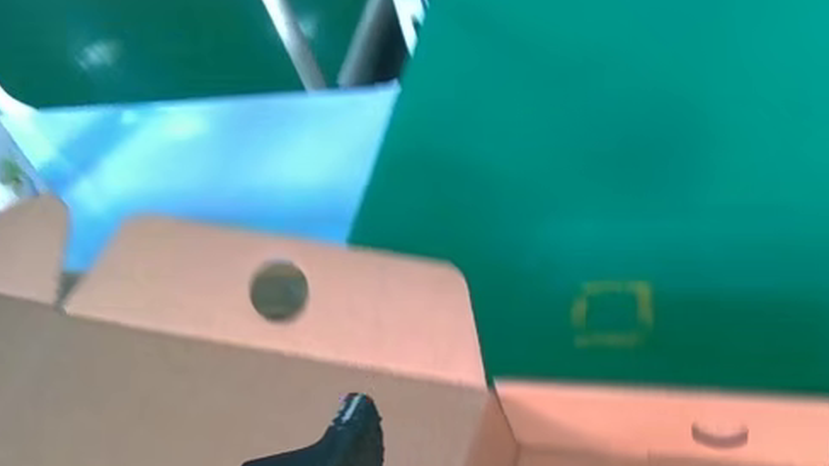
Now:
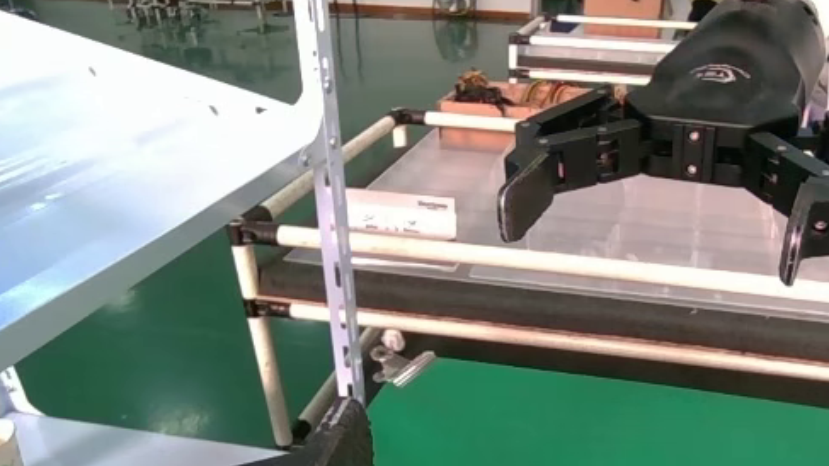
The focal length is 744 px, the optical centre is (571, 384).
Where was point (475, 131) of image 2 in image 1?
out of view
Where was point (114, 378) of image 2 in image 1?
hidden
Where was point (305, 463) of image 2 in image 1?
on the gripper
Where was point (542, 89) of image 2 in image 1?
out of view
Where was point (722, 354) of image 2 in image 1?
out of view
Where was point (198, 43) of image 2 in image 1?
out of view
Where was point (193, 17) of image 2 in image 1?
out of view
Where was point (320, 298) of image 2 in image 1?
out of view
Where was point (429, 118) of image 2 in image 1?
out of view
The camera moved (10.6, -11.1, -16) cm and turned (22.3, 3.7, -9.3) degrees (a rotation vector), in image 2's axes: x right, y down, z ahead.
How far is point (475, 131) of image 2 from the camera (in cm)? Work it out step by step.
Match in image 1: out of view, so can't triangulate
Estimated depth ≈ 159.8 cm
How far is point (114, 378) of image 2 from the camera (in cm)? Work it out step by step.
Match in image 1: hidden, so can't triangulate
Estimated depth ≈ 211.6 cm
